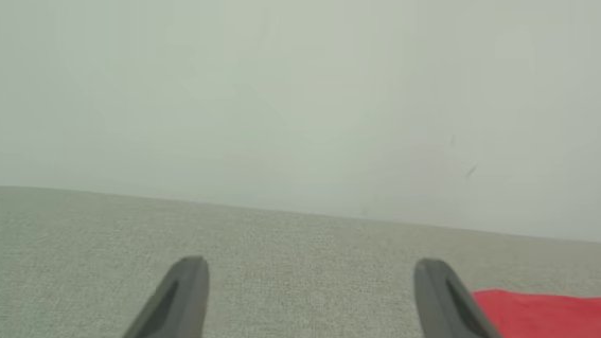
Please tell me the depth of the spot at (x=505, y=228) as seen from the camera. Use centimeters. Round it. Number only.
66
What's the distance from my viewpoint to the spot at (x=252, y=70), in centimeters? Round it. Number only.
58
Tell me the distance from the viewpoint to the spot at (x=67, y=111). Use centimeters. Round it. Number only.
58
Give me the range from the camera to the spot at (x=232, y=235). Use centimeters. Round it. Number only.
38
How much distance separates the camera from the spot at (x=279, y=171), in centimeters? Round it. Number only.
62
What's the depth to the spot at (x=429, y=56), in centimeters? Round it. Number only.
59
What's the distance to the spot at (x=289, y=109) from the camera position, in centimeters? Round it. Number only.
60
